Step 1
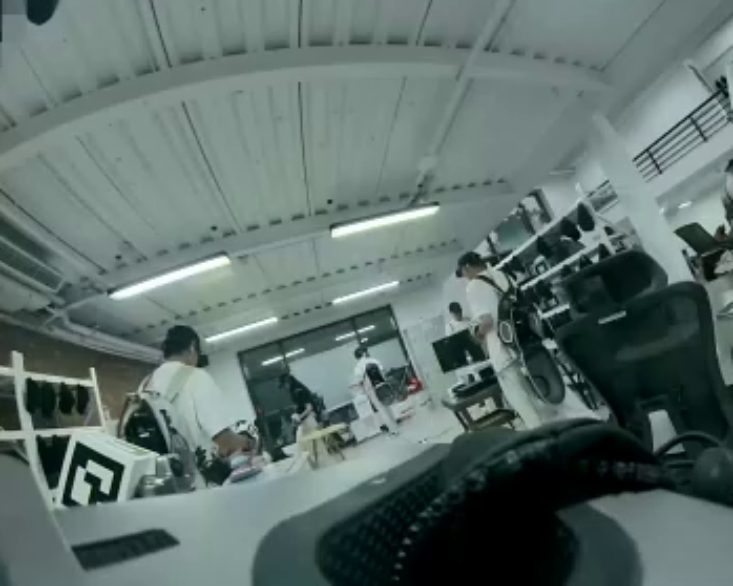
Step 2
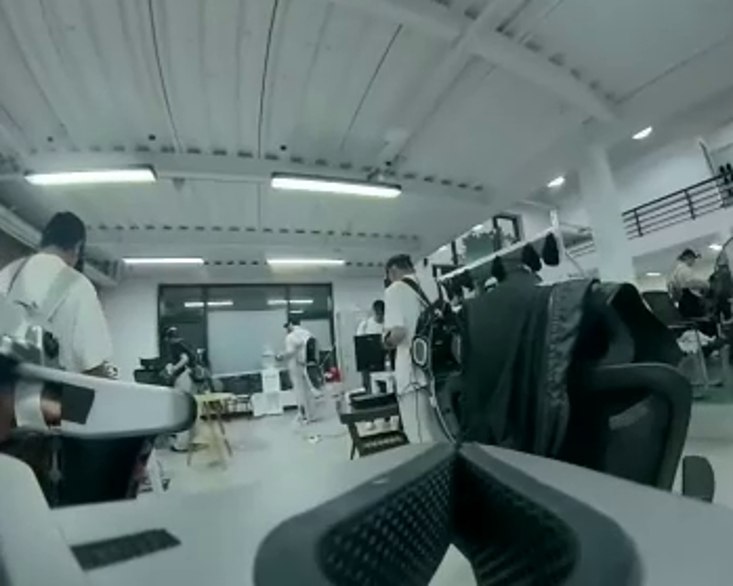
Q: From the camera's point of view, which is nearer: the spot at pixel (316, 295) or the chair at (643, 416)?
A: the chair at (643, 416)
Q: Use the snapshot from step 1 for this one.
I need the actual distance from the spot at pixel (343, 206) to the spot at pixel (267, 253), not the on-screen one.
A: roughly 1.13 m
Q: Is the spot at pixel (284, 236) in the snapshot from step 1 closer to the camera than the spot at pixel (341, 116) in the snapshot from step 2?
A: no
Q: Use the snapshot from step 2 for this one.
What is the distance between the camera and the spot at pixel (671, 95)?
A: roughly 1.47 m
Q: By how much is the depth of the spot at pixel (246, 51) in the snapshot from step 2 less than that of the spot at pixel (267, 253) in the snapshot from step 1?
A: 2.20 m
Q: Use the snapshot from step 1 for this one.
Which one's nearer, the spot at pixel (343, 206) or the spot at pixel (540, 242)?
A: the spot at pixel (540, 242)
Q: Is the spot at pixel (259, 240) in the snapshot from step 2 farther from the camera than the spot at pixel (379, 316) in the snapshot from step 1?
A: no
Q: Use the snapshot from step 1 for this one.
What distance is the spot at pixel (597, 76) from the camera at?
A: roughly 2.03 m
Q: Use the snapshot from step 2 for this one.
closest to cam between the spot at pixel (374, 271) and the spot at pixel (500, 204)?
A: the spot at pixel (500, 204)
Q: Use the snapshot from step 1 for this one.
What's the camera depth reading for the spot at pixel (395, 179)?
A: roughly 3.30 m
